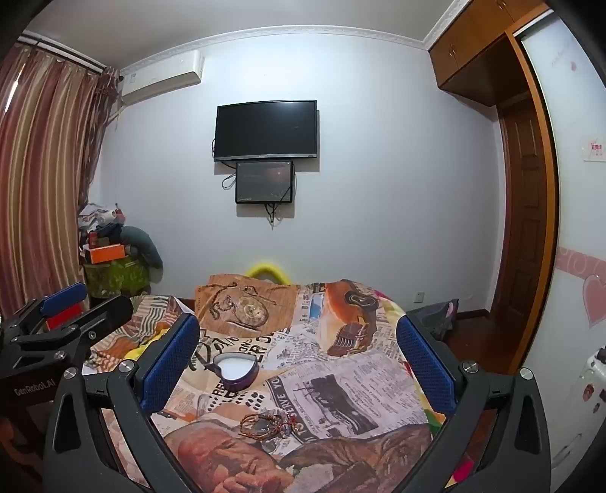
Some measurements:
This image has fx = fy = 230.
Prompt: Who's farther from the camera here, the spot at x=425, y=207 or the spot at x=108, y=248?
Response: The spot at x=425, y=207, by depth.

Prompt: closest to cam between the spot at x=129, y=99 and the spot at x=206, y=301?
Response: That's the spot at x=206, y=301.

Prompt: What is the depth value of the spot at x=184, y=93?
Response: The spot at x=184, y=93 sits about 1.5m away.

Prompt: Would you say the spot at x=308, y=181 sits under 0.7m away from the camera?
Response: Nope.

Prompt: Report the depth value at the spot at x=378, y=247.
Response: 1.6m, roughly.

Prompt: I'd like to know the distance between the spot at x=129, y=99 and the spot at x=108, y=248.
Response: My estimate is 1.5m.

